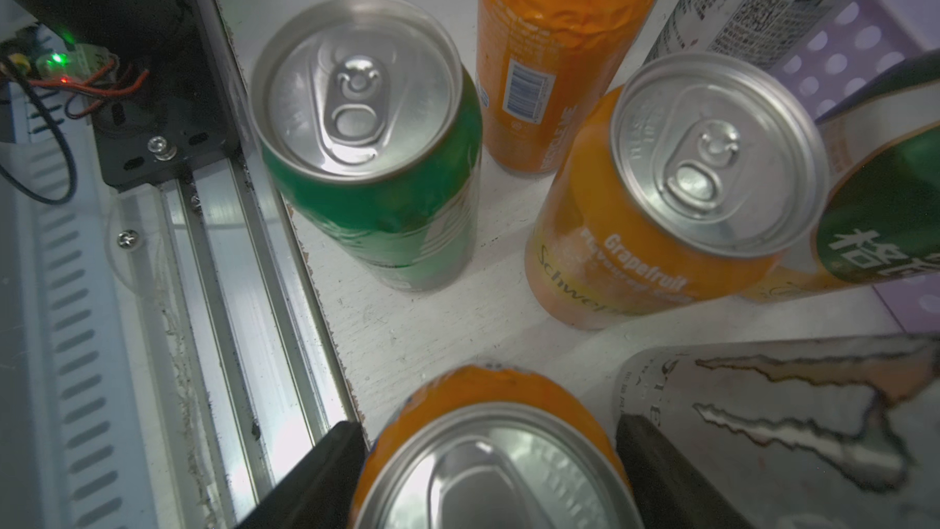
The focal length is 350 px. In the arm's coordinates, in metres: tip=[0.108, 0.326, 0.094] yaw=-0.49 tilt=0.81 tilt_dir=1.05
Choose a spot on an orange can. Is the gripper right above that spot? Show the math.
Orange can: at (689, 190)
Going straight down, the gripper lands at: (470, 403)
Gap right in the image ≈ 0.046 m
Gap up in the image ≈ 0.053 m
Image right, in the arm's axes = (cos(yaw), sin(yaw)) = (cos(-0.49), sin(-0.49)) = (0.882, -0.471)
Image up, in the arm's axes = (-sin(yaw), cos(yaw)) = (0.471, 0.882)
Move = gap right × image right + gap up × image up = 0.046 × (0.882, -0.471) + 0.053 × (0.471, 0.882) = (0.066, 0.025) m
New position = tip + move = (0.108, 0.326) + (0.066, 0.025) = (0.174, 0.351) m
Length of the move = √(0.066² + 0.025²) = 0.071 m
Lined up (within 0.02 m)? 0.071 ≥ 0.02, so no
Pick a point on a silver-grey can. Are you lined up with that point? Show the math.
Silver-grey can: at (803, 423)
Going straight down, the gripper lands at: (470, 403)
Gap right in the image ≈ 0.073 m
Gap up in the image ≈ 0.005 m (measured parallel to the ground, though from here the point appears below the landing spot)
Image right, in the arm's axes = (cos(yaw), sin(yaw)) = (cos(-0.49), sin(-0.49)) = (0.882, -0.471)
Image up, in the arm's axes = (-sin(yaw), cos(yaw)) = (0.471, 0.882)
Move = gap right × image right + gap up × image up = 0.073 × (0.882, -0.471) + 0.005 × (0.471, 0.882) = (0.067, -0.030) m
New position = tip + move = (0.108, 0.326) + (0.067, -0.030) = (0.175, 0.296) m
Length of the move = √(0.067² + (-0.030)²) = 0.073 m
Lined up (within 0.02 m)? 0.073 ≥ 0.02, so no
